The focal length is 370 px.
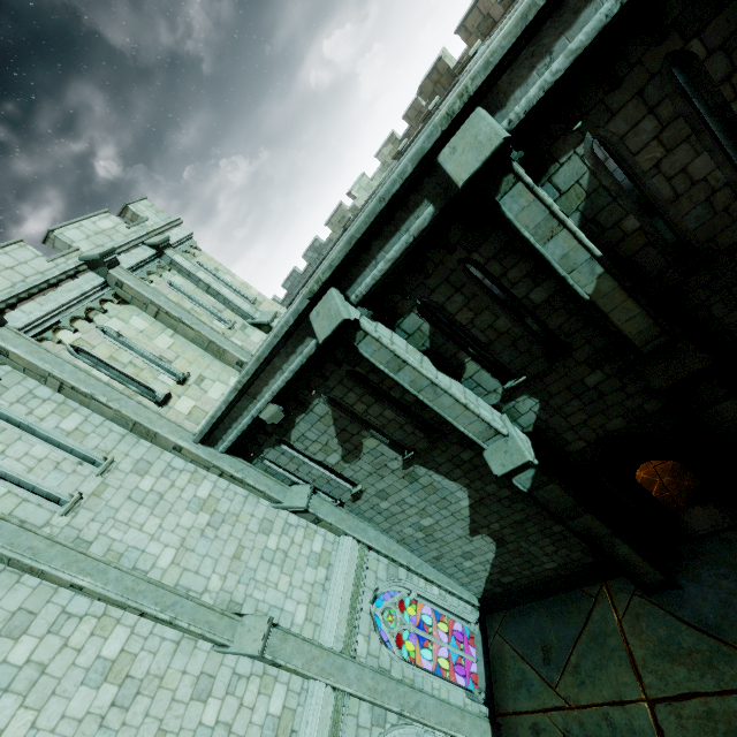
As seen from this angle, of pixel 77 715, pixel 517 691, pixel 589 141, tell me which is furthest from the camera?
pixel 517 691

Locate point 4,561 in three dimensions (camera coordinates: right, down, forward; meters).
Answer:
(-6.15, 3.26, 6.22)

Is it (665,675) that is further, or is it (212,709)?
(665,675)

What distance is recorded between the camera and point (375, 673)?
8.35 meters

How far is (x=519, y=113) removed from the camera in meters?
4.58

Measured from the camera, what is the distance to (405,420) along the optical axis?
822 cm

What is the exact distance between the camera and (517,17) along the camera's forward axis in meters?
4.02

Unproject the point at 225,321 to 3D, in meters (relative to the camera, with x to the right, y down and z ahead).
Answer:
(-5.17, -1.68, 13.30)

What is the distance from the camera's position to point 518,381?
7.07 m

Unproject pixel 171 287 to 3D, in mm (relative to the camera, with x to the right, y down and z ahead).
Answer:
(-6691, -2750, 12484)

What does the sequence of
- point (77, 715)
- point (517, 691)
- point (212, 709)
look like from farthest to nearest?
point (517, 691) > point (212, 709) > point (77, 715)

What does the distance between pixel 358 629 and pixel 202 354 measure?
889 centimetres

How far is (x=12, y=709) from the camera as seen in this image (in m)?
5.46

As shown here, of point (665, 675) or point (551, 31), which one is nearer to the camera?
point (551, 31)

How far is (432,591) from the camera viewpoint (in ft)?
36.4

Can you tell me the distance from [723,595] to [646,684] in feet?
8.16

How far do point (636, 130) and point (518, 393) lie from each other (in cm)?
444

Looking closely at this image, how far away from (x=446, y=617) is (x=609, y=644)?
432 cm

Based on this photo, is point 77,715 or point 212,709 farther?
point 212,709

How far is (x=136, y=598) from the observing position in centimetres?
673

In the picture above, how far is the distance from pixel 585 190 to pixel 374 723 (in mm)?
11043

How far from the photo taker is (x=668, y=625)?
8.10m

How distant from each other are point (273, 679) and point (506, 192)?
9777 mm
